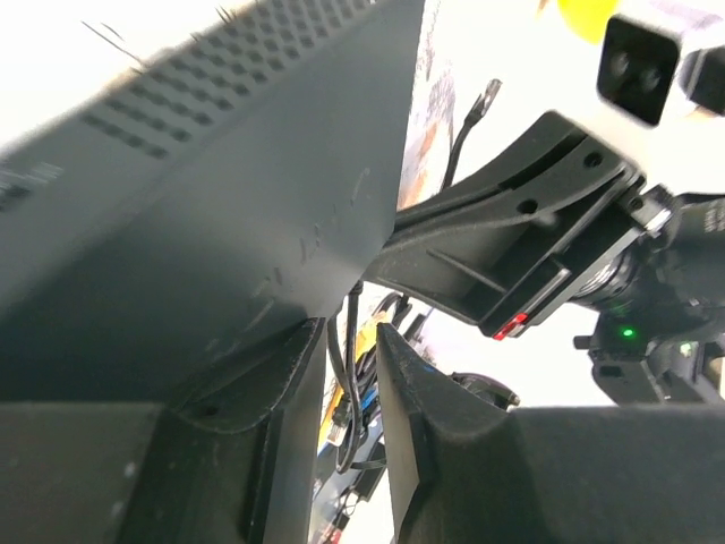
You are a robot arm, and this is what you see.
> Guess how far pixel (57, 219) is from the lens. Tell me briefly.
64 mm from the camera.
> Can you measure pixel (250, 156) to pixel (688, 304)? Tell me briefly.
Around 259 mm, point to point.
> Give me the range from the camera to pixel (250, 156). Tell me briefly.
Roughly 93 mm from the viewpoint.
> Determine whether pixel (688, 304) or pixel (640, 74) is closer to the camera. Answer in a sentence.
Pixel (640, 74) is nearer the lens.
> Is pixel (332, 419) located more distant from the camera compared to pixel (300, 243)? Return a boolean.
True
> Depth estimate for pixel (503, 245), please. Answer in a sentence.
That's 212 mm.
